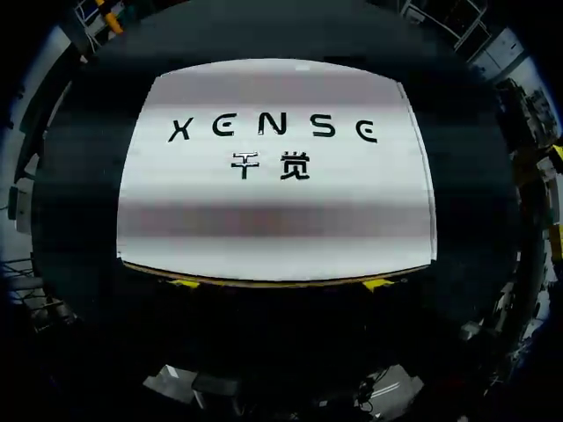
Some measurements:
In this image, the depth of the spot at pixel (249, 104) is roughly 8.5 centimeters.
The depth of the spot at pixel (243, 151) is 8.2 centimeters.
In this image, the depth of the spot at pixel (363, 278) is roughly 7.7 centimeters.
